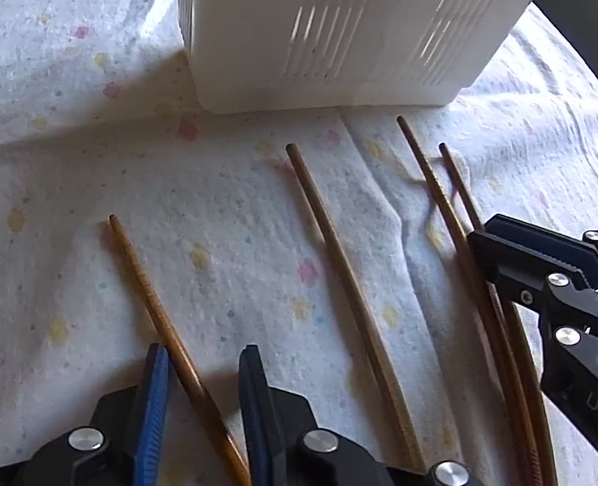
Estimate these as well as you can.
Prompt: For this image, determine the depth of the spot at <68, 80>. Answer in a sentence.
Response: The spot at <68, 80> has a depth from the camera of 15.6 centimetres.

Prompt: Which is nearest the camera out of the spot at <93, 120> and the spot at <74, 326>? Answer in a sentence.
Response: Of the spot at <93, 120> and the spot at <74, 326>, the shallower in depth is the spot at <74, 326>.

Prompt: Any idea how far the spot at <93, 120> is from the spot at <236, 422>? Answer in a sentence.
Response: The 3D distance between the spot at <93, 120> and the spot at <236, 422> comes to 12.4 centimetres.

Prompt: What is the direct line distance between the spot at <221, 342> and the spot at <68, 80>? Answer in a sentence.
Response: The distance from the spot at <221, 342> to the spot at <68, 80> is 12.8 centimetres.

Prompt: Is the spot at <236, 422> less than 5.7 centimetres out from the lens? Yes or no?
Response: No.

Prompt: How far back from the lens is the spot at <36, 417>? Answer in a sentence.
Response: In camera coordinates, the spot at <36, 417> has a depth of 10.4 centimetres.

